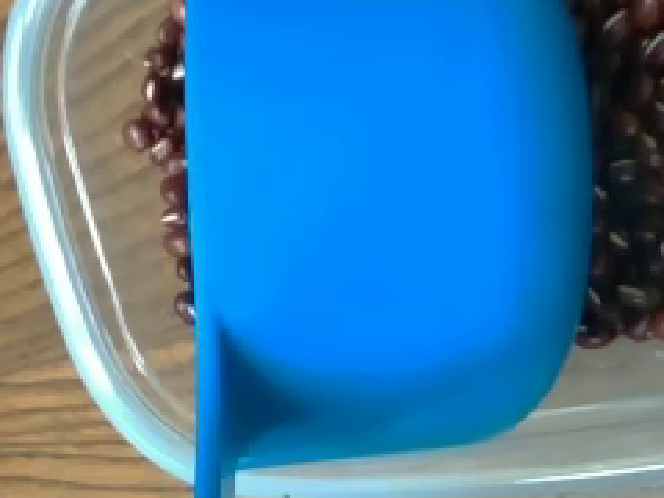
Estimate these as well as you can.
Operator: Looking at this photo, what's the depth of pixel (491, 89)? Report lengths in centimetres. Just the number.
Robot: 11
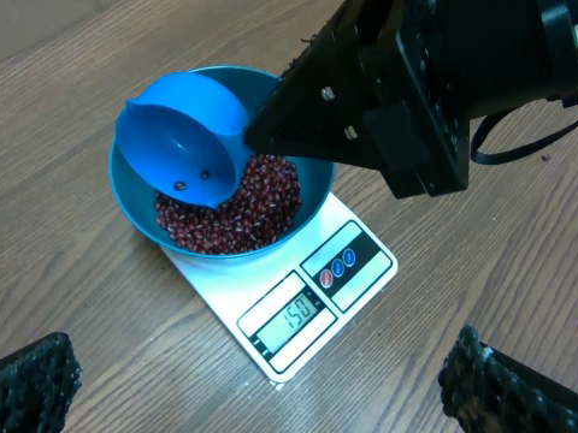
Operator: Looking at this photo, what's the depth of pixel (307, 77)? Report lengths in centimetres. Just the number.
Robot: 16
